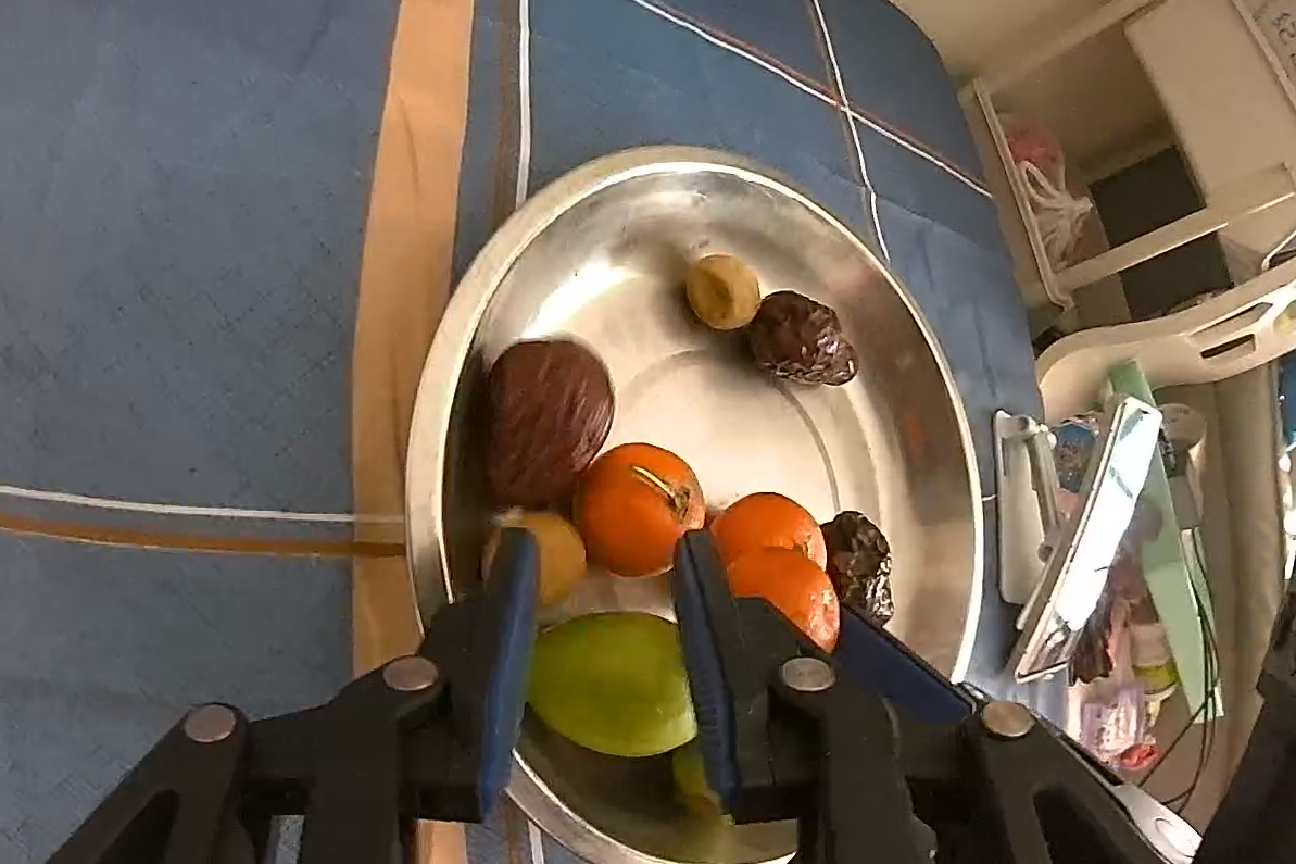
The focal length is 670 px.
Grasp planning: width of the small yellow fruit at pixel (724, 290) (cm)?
The true width of the small yellow fruit at pixel (724, 290) is 2.5 cm.
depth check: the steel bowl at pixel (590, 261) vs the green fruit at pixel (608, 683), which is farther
Of the steel bowl at pixel (590, 261) and the green fruit at pixel (608, 683), the camera is farther from the steel bowl.
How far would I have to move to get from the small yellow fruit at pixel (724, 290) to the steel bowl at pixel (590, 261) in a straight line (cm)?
distance from the small yellow fruit at pixel (724, 290) to the steel bowl at pixel (590, 261) is roughly 4.7 cm
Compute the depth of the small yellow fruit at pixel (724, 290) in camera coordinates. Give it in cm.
The distance from the camera to the small yellow fruit at pixel (724, 290) is 21.6 cm.
